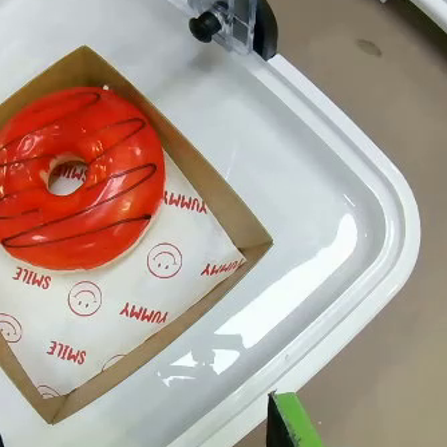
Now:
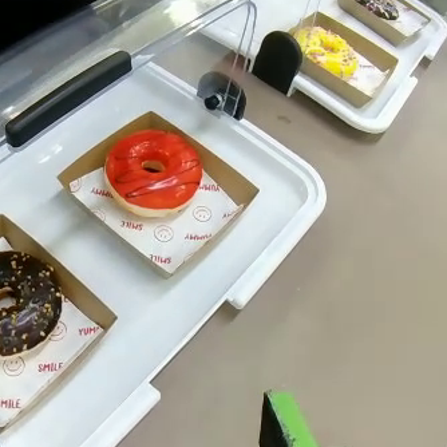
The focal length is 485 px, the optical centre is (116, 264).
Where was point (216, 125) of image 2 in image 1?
[225, 63]
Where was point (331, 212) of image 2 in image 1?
[425, 264]
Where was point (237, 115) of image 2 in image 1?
[261, 50]
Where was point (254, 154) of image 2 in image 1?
[292, 134]
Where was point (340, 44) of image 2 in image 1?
out of view
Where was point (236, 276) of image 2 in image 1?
[198, 402]
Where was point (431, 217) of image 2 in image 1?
out of view
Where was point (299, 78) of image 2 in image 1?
out of view
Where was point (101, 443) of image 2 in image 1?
out of view
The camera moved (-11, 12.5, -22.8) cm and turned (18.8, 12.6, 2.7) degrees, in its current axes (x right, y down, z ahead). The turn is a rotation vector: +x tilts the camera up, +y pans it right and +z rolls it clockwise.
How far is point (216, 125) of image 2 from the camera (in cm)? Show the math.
In image 1: (225, 63)
Lens distortion: too large to triangulate
Depth by eye ≈ 49.5 cm
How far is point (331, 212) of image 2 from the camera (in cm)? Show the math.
In image 1: (425, 264)
Lens distortion: too large to triangulate
Depth by eye ≈ 47.6 cm
